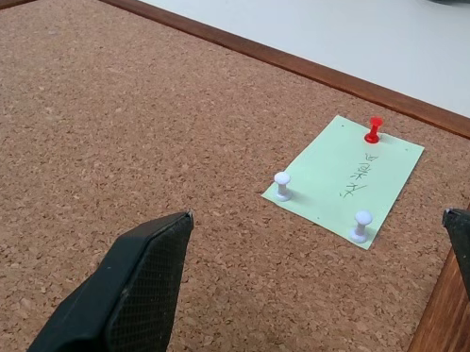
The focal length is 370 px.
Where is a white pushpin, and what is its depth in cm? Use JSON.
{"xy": [358, 234], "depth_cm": 14.9}
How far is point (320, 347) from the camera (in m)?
0.12
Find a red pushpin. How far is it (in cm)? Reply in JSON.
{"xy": [371, 138], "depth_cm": 19.5}
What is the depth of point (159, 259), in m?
0.08
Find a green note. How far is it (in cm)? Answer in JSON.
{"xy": [344, 176], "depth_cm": 17.4}
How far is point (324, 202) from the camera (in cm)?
16.1
